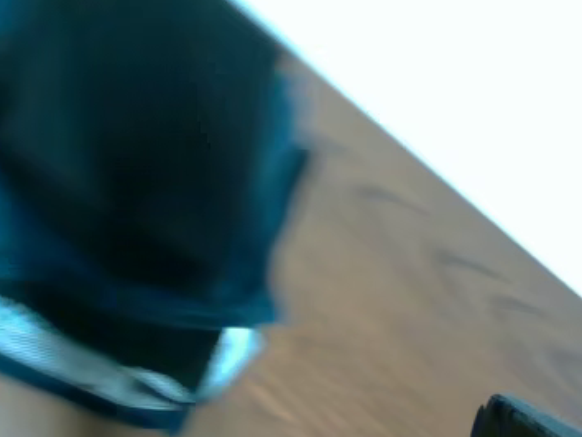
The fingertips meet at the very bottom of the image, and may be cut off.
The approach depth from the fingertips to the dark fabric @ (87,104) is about 22.8 cm.
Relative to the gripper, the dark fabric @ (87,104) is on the left.
